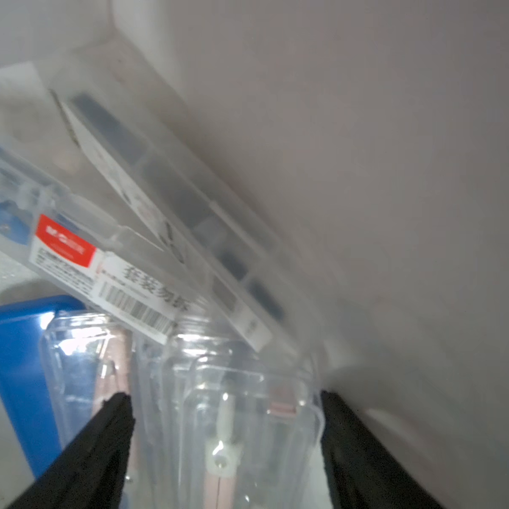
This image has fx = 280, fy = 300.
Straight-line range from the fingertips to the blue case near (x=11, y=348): 0.098 metres.
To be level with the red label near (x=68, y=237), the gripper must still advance 0.025 metres.
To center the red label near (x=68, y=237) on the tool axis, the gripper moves 0.054 metres left and 0.048 metres up.
